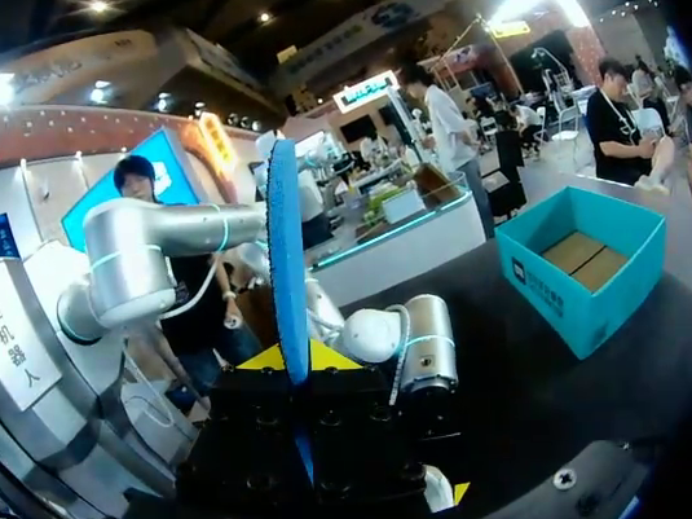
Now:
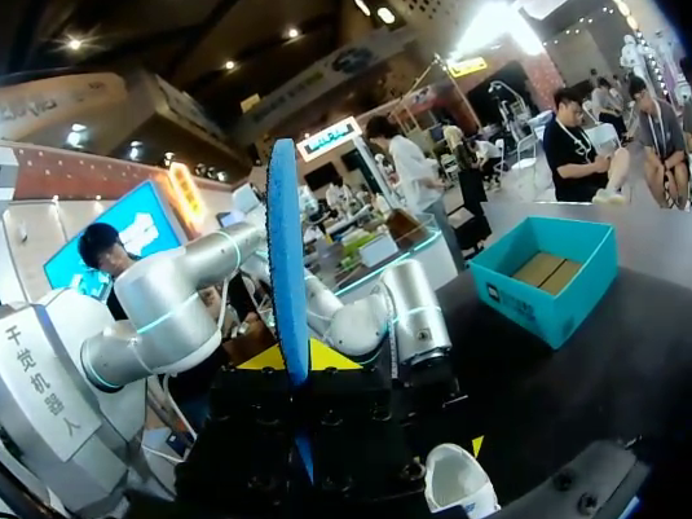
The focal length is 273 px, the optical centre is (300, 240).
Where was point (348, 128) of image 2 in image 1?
[386, 82]
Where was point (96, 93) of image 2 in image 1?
[124, 50]
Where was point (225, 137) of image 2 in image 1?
[261, 88]
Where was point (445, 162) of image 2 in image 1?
[484, 124]
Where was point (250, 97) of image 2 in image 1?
[286, 49]
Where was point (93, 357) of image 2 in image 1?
[65, 310]
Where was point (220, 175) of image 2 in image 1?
[254, 124]
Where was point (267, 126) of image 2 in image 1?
[304, 77]
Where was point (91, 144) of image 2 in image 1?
[119, 99]
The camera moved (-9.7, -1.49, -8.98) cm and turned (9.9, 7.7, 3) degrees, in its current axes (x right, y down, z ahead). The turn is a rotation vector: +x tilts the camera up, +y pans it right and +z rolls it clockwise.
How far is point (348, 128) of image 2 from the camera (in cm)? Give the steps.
Match in image 1: (386, 82)
Lens distortion: too large to triangulate
Depth ≈ 617.7 cm
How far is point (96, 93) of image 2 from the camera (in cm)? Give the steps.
Match in image 1: (124, 50)
Lens distortion: too large to triangulate
Depth ≈ 285.3 cm
